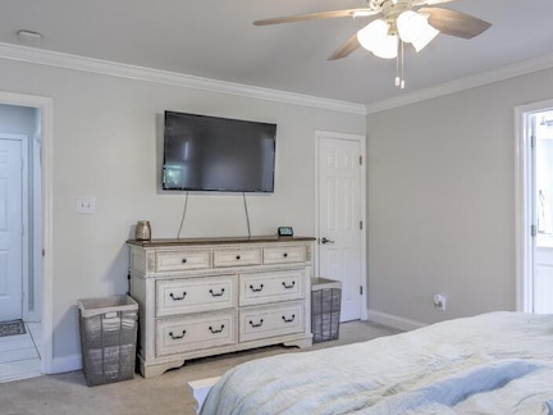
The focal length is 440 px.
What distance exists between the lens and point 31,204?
15.1 feet

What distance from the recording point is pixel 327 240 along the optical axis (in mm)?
4676

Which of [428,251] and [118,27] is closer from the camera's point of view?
[118,27]

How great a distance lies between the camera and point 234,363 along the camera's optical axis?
348cm

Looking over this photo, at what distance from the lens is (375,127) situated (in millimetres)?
4880

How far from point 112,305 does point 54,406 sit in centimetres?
83

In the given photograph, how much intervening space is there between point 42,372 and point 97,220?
46.3 inches

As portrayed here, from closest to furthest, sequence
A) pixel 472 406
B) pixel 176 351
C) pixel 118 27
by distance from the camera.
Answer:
pixel 472 406 < pixel 118 27 < pixel 176 351

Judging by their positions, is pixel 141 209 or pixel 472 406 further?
pixel 141 209

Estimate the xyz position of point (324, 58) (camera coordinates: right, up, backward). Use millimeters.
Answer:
(359, 1137, -3360)

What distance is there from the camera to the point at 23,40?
9.42 ft

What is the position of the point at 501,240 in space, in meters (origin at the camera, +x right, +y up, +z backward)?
(1.83, -0.26, -3.78)

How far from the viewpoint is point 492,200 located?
12.6 ft

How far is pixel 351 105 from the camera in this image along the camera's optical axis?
4.83 metres

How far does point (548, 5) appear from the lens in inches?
102

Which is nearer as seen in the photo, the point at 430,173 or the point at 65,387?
the point at 65,387

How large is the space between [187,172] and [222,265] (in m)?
0.83

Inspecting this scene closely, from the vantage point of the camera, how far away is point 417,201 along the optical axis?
4.43 meters

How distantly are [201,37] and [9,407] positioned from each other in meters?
2.64

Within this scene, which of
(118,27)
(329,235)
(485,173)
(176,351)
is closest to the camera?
(118,27)

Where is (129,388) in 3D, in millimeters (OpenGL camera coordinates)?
(-997, -1226, -2950)

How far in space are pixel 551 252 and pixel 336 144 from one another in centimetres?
229

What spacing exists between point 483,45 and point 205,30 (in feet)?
6.38
